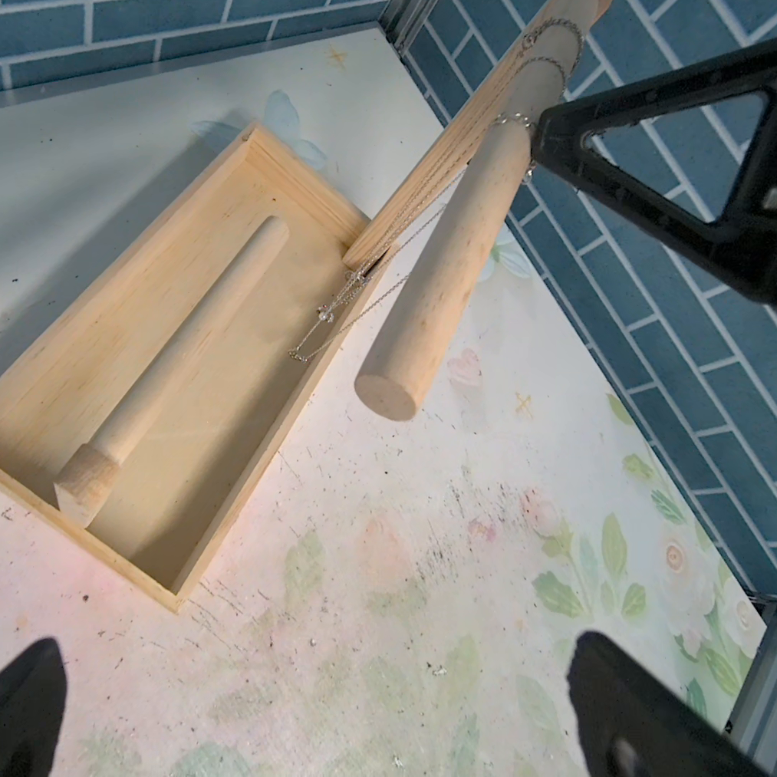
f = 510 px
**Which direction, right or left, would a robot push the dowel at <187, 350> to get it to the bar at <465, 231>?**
right

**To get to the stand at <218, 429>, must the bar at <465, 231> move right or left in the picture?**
left

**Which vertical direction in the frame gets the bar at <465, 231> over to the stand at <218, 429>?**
down

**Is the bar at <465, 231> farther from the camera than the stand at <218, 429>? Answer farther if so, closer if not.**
closer

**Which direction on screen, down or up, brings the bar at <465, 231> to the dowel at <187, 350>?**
down

